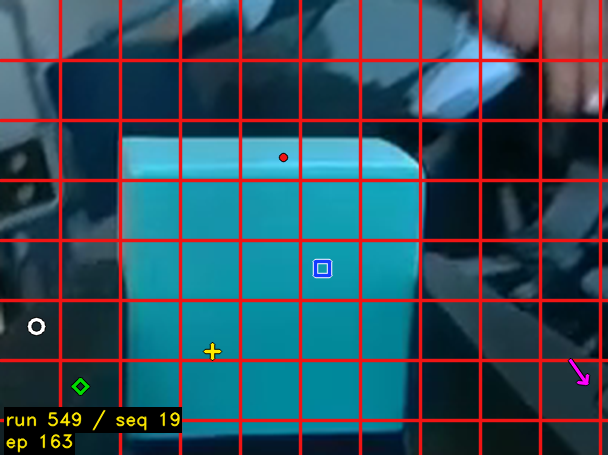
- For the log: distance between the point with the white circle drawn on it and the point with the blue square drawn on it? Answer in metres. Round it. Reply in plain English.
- Approximately 0.03 meters.
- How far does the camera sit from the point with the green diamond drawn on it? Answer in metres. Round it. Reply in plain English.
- Roughly 0.07 meters from the viewpoint.
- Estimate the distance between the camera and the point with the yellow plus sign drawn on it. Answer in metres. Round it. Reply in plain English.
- Looks like 0.10 meters.
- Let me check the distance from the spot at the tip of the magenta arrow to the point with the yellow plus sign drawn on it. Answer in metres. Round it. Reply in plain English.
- Somewhere around 0.04 meters.
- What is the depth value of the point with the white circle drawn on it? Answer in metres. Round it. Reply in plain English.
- Its depth is about 0.08 meters.
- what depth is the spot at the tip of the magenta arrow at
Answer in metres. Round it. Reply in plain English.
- 0.08 meters.
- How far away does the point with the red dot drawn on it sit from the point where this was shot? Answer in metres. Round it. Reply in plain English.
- Roughly 0.10 meters.
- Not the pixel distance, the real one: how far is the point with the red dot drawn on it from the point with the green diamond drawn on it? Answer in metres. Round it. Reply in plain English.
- Straight line: 0.03 meters.
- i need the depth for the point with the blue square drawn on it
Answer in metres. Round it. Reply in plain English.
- The depth is 0.10 meters.
